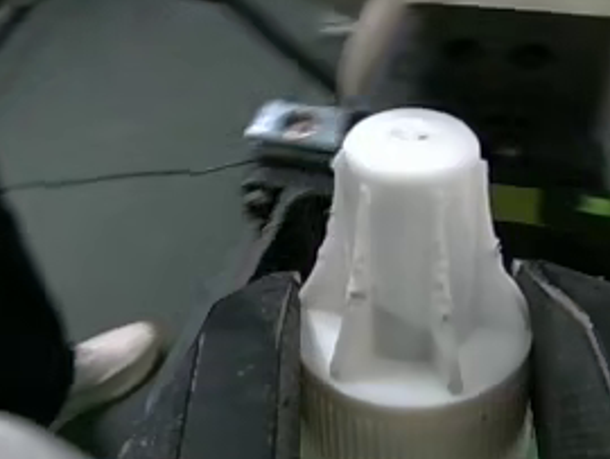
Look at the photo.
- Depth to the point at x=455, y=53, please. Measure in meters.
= 0.136
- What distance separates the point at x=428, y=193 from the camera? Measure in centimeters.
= 8.1
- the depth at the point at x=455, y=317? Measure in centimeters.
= 8.6
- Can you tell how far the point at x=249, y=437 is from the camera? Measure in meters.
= 0.069
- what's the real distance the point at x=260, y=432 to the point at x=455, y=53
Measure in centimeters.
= 8.4
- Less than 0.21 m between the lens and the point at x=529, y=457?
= Yep
